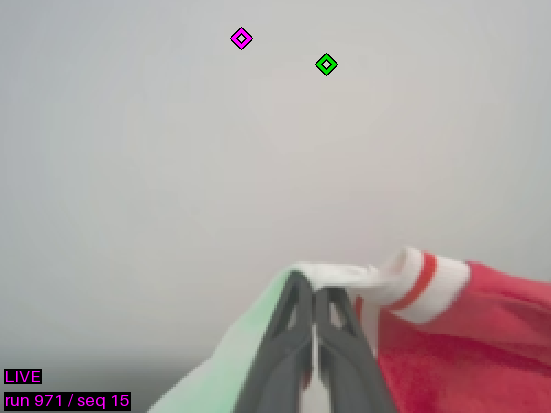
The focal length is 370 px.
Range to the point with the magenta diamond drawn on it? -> approximately 259 millimeters
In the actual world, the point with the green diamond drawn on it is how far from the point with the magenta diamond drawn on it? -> approximately 64 millimeters
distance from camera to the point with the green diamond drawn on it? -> approximately 279 millimeters
